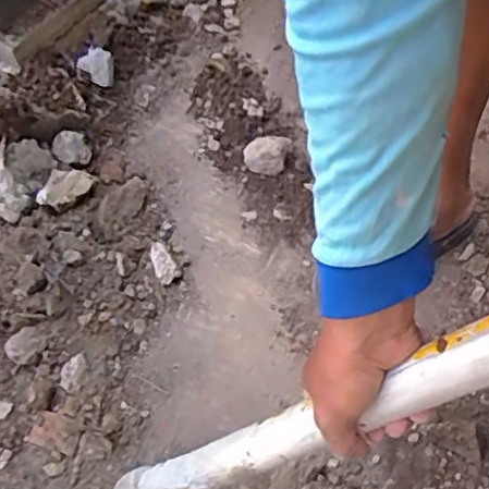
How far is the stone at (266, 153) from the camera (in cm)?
98.4
